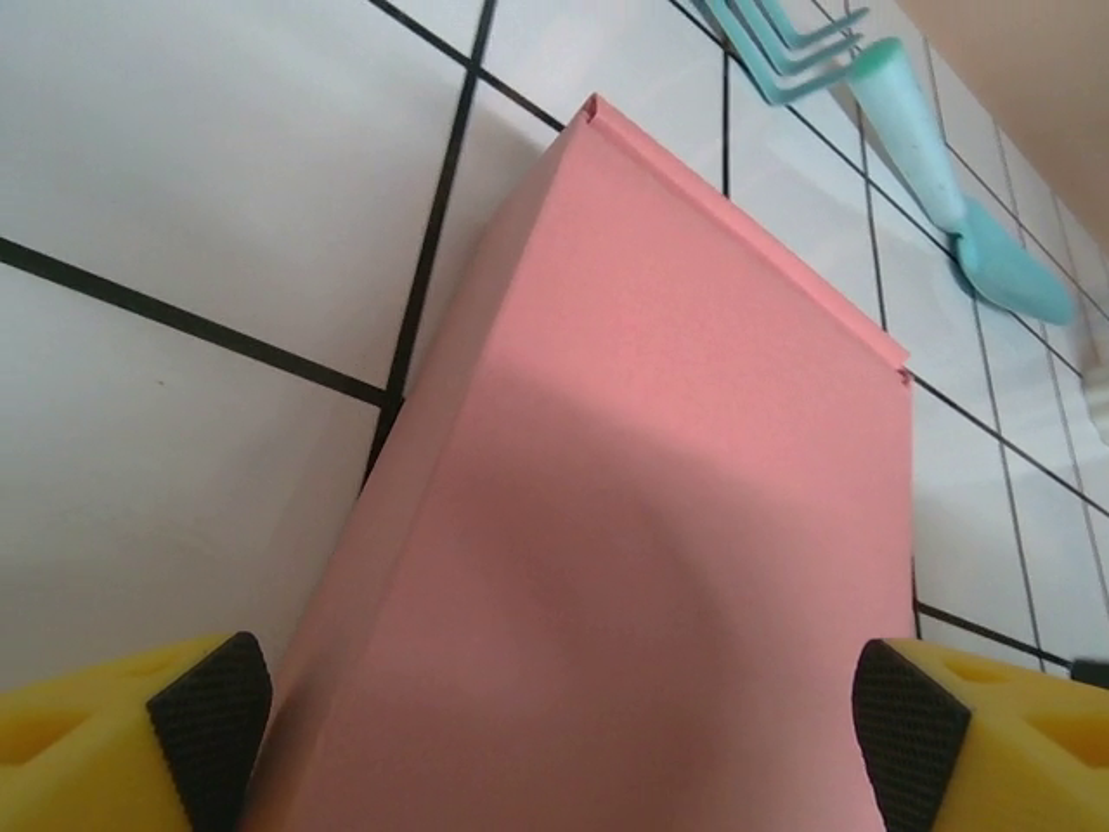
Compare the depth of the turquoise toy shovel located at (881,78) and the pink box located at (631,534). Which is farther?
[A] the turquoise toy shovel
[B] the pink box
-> A
